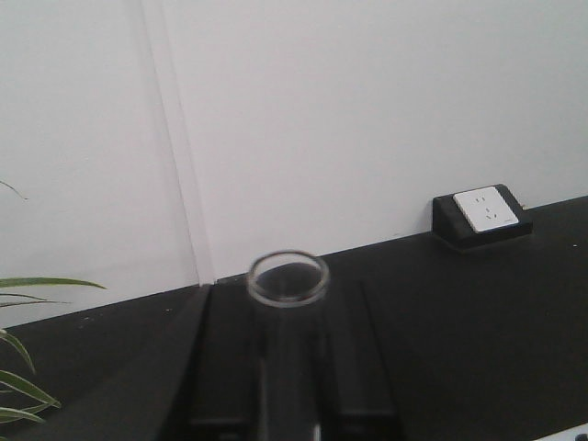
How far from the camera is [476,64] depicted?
0.786 m

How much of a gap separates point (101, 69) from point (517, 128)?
2.378ft

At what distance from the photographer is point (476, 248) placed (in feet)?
2.614

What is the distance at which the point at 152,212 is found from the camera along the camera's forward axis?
28.43 inches

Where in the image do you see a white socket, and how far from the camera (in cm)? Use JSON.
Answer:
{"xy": [487, 209], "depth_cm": 82.4}

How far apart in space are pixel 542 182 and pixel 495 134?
0.536 ft

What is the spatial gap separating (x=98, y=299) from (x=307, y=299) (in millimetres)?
736

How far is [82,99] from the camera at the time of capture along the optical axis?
0.641 metres

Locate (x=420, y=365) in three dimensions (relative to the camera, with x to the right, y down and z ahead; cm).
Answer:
(2.5, 3.1, 8.6)

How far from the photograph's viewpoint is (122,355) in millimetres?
631

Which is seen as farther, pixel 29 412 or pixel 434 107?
pixel 434 107

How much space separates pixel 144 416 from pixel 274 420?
0.028 metres

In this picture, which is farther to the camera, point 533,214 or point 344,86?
point 533,214

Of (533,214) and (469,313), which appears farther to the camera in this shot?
(533,214)

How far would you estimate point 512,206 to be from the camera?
832 millimetres

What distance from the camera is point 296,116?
2.403ft

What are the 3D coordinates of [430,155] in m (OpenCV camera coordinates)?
(0.261, -0.085, 0.822)

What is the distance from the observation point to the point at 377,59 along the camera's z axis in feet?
2.416
